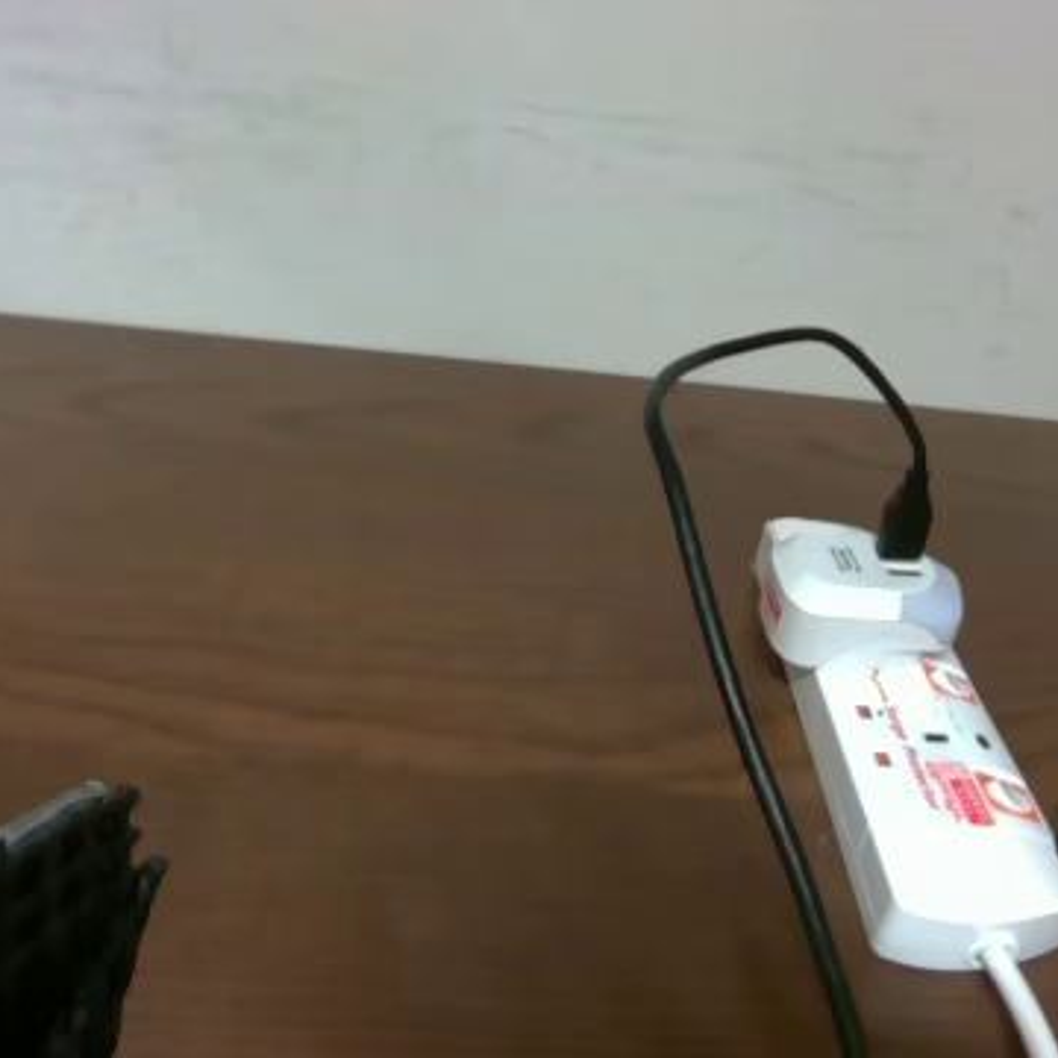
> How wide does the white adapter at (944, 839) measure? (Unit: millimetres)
Roughly 60 mm.
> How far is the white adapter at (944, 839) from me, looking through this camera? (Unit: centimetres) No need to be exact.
Its depth is about 28 cm.
